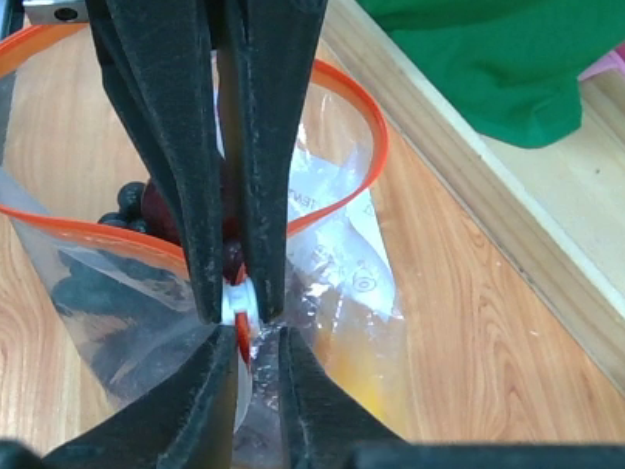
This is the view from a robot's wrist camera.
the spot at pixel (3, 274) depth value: 15.3 in.
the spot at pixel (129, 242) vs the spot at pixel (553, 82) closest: The spot at pixel (129, 242).
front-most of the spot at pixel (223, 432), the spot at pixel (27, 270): The spot at pixel (223, 432).
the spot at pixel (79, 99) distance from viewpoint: 19.0 in.
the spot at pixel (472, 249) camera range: 20.3 in.
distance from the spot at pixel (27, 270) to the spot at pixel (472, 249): 13.7 in.
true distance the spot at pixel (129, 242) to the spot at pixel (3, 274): 10.7 in.
